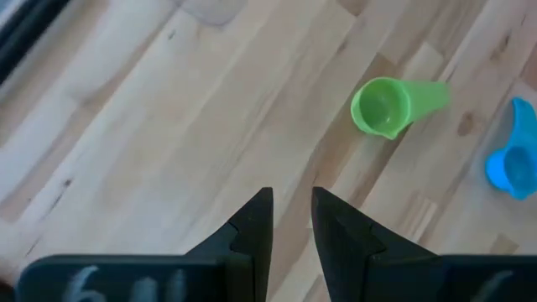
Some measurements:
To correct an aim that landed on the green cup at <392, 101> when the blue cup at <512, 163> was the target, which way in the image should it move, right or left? Right
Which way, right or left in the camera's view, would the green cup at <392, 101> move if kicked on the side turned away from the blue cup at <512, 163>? Right
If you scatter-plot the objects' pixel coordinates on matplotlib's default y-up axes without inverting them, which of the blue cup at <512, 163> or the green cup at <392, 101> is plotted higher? The blue cup
